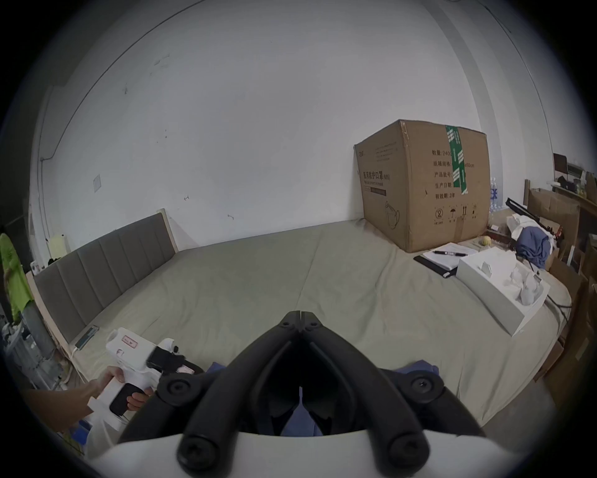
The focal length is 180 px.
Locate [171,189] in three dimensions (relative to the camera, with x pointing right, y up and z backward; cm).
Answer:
(-100.3, 39.8, -113.3)

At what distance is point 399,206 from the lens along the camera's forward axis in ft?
2.060

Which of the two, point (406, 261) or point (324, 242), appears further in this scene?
point (324, 242)

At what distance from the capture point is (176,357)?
0.189m

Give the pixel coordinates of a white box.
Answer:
[496, 292]

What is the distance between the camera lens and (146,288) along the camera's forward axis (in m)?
0.692

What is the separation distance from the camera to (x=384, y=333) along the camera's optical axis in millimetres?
311

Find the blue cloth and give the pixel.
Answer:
(300, 416)

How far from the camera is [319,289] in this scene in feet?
1.678

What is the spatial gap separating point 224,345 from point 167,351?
0.179 meters

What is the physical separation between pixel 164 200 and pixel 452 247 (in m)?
1.849

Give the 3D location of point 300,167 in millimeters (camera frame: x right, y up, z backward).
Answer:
(17, 468, -1089)

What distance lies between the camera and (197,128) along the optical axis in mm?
985

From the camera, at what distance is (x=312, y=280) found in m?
0.564

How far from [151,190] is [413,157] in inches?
69.99

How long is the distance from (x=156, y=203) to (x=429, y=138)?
1826mm

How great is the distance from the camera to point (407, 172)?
0.514 metres

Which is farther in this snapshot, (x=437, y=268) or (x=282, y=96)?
(x=282, y=96)

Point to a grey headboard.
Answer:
(96,268)

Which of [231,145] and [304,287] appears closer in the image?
[304,287]
